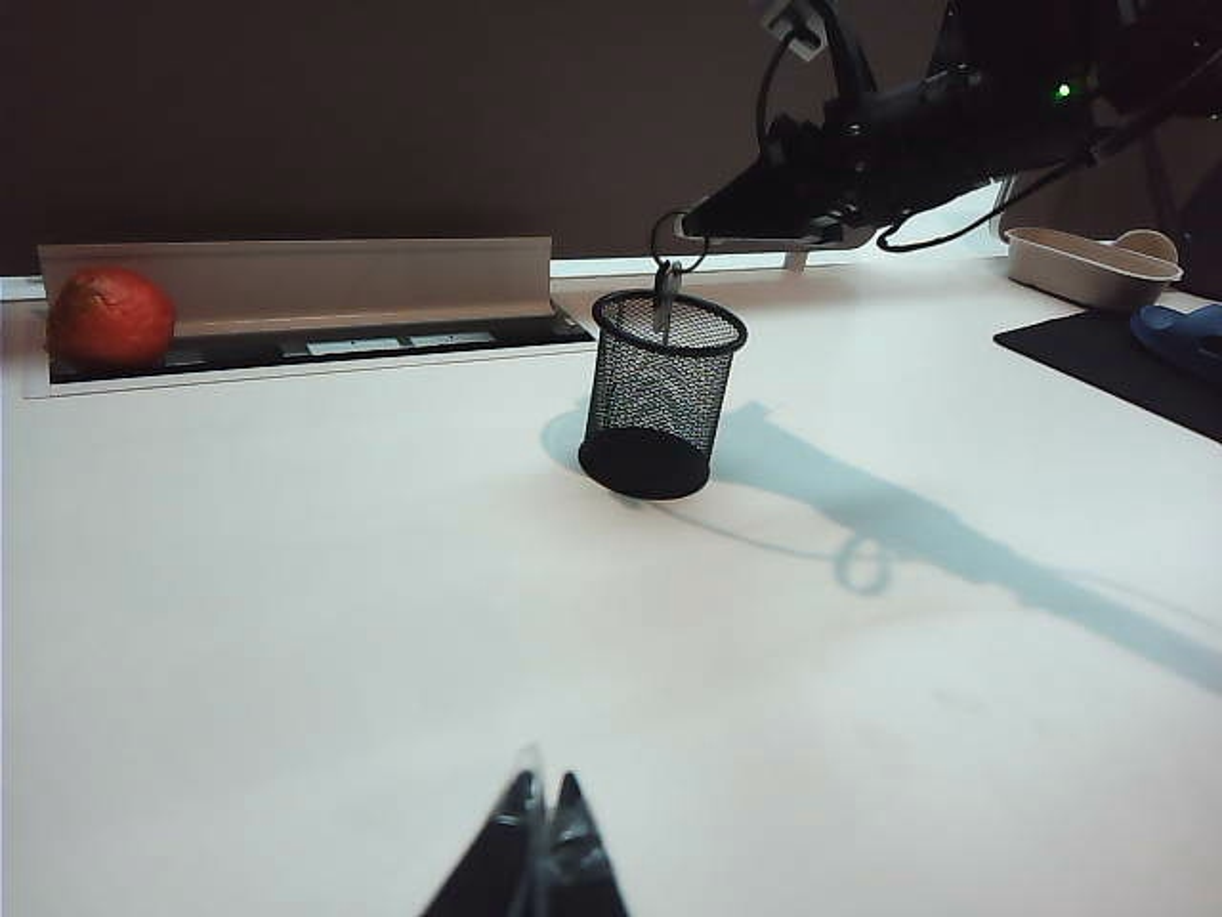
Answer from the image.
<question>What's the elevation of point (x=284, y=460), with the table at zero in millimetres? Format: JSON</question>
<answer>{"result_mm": 0}</answer>
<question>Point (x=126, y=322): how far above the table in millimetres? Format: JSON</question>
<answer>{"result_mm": 31}</answer>
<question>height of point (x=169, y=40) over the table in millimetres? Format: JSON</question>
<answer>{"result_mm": 182}</answer>
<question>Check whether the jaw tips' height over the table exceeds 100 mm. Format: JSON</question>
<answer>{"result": true}</answer>
